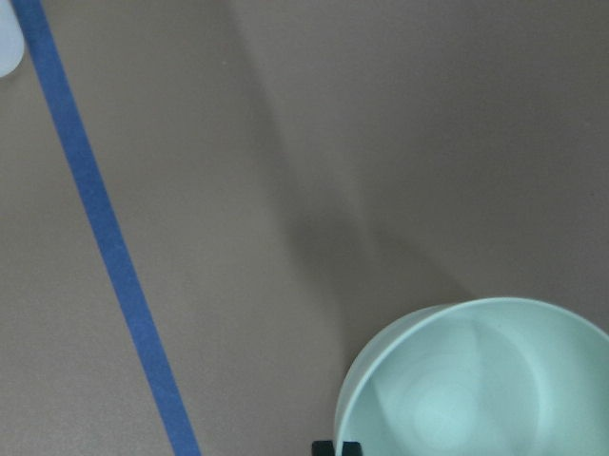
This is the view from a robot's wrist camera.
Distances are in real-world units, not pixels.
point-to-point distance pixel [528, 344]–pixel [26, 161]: 219 mm.
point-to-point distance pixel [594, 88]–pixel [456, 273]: 101 mm.
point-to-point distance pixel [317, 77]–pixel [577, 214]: 127 mm.
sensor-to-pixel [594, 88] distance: 192 mm.
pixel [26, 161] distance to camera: 168 mm.
